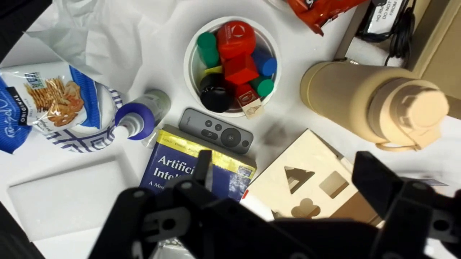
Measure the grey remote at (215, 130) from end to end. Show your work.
Physical span ~ 14.0 cm
Edge pixels: (181, 117), (250, 145)
Apparent span = sqrt((250 - 181)**2 + (145 - 117)**2) = 74 px
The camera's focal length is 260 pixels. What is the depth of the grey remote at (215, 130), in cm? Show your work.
Distance = focal length * physical span / apparent span = 260 * 14.0 / 74 = 49.2 cm
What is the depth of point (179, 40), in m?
0.456
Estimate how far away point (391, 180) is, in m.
0.126
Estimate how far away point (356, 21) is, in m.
0.446
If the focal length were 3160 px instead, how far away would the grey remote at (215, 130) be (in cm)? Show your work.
Distance = focal length * physical span / apparent span = 3160 * 14.0 / 74 = 597.8 cm
